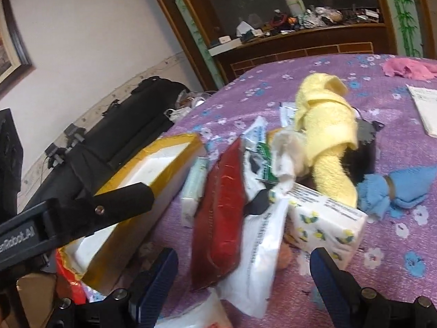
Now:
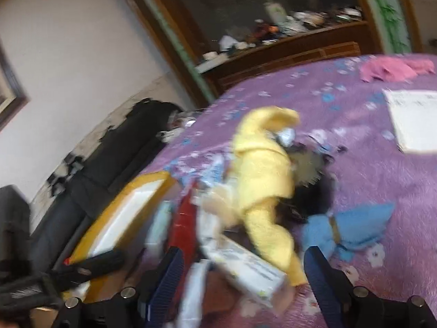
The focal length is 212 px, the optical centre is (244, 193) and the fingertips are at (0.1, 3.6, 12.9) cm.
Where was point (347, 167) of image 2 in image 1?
[384, 141]
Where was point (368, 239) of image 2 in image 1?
[418, 197]
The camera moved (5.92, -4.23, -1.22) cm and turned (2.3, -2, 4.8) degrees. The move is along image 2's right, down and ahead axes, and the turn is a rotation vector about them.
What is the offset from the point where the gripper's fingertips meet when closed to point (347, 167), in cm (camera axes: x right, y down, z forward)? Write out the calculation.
Match in image 1: (384, 141)
Lens distortion: too large to triangulate
Estimated depth ≈ 23.9 cm
Right of the camera ≈ 12.7 cm
Down from the camera ≈ -3.2 cm
From the fingertips = (right, down, depth) - fingertips = (12.7, -3.2, 23.9) - (0.1, 3.6, 12.9) = (12.6, -6.8, 11.0) cm
Between the fingers? no
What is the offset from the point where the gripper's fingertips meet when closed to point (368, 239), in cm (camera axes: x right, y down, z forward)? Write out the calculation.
Match in image 1: (418, 197)
Lens distortion: too large to triangulate
Estimated depth ≈ 15.5 cm
Right of the camera ≈ 10.5 cm
Down from the camera ≈ 3.9 cm
From the fingertips = (right, down, depth) - fingertips = (10.5, 3.9, 15.5) - (0.1, 3.6, 12.9) = (10.4, 0.3, 2.6) cm
Between the fingers? no
